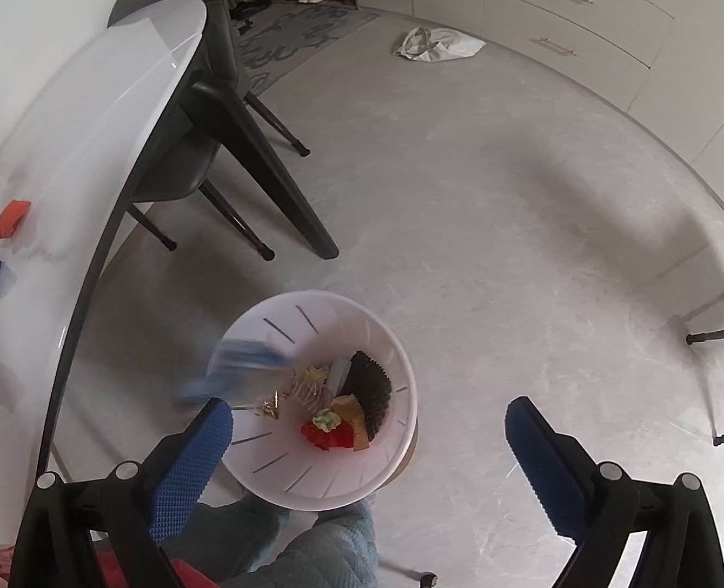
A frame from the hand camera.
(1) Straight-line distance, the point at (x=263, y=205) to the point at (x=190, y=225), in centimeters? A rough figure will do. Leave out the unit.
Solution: 30
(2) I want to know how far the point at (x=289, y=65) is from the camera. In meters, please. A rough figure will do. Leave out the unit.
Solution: 1.34
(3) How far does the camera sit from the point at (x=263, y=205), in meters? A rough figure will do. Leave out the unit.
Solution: 1.08
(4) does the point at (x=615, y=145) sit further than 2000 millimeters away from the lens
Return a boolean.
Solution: false
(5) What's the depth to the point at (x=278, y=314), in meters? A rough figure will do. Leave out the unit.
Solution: 0.41
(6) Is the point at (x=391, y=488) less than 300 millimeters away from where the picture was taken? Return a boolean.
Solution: false
